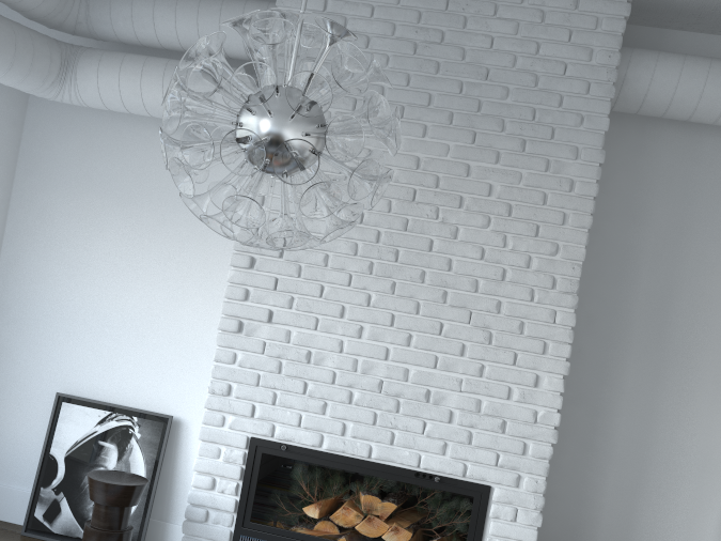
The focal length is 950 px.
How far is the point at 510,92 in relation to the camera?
4.42m

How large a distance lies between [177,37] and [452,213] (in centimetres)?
170

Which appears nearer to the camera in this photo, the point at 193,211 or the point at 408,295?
the point at 193,211

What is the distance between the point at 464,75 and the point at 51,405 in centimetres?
292

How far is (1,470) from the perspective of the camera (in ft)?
17.6

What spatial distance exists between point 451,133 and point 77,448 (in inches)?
105

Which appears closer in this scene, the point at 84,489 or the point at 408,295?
the point at 408,295

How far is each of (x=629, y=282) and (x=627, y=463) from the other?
92 cm

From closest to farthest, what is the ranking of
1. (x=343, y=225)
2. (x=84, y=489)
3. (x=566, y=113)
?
(x=343, y=225)
(x=566, y=113)
(x=84, y=489)

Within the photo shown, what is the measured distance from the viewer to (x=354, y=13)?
4.54 m

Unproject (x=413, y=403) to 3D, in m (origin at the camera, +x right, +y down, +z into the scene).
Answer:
(0.25, 0.62, 4.41)

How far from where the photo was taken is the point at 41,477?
5196 millimetres

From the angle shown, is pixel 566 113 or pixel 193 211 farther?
pixel 566 113

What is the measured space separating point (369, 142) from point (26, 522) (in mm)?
2781

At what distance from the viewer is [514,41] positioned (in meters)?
4.41

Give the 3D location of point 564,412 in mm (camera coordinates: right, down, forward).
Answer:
(1050, 728, 4870)

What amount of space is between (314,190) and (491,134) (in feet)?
8.25

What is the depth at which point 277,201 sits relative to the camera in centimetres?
456

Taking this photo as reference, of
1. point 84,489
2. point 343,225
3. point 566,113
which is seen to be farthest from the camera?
point 84,489

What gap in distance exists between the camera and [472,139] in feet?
14.5

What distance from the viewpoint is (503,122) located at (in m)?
4.41

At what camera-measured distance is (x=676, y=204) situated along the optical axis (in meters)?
4.83

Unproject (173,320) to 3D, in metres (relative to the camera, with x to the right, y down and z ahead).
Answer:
(-1.03, 0.27, 5.24)
